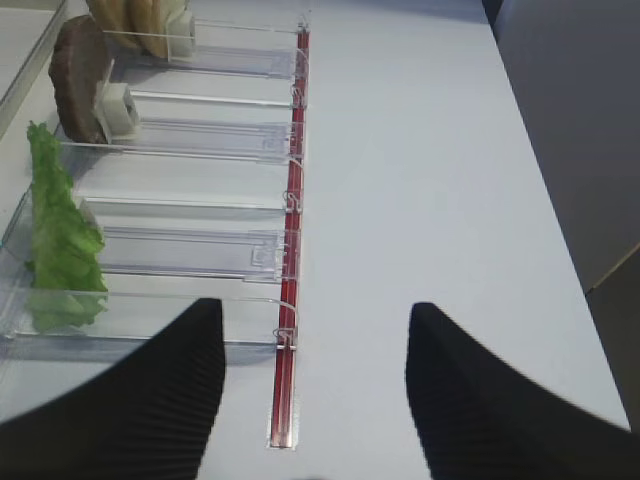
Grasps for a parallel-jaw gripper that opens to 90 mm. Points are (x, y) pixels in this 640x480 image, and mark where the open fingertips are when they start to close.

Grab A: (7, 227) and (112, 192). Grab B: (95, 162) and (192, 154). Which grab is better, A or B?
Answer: A

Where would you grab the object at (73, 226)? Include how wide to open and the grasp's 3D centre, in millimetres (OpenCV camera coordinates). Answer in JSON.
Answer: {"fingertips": [[3, 212], [113, 200]], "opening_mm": 54, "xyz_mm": [-140, -10, 263]}

